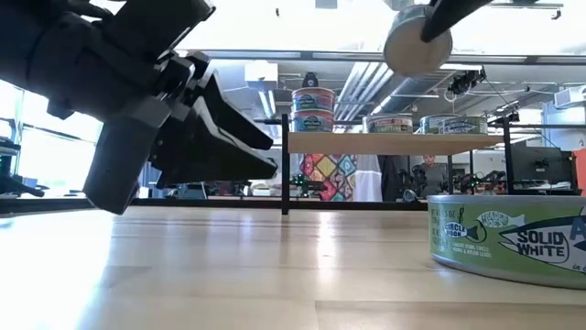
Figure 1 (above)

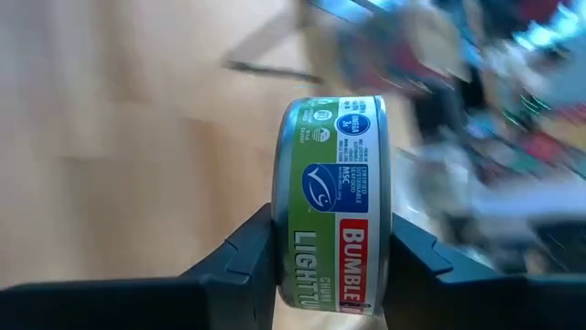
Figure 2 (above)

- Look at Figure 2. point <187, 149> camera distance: 0.324 m.
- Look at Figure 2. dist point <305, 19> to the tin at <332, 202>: 0.536 m.
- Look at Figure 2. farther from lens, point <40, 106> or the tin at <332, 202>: Point <40, 106>.
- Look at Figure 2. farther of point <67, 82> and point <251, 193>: Point <251, 193>.
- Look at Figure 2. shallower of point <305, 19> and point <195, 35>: Point <195, 35>.
